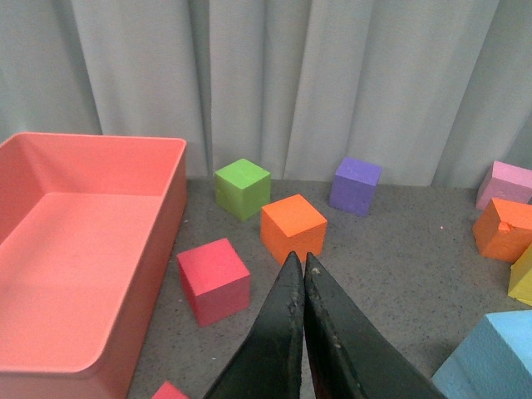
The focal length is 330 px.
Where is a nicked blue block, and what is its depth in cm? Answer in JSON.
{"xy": [357, 176], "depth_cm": 49.0}
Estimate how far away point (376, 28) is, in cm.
45.1
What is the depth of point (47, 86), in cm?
49.5
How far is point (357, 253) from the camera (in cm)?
45.7
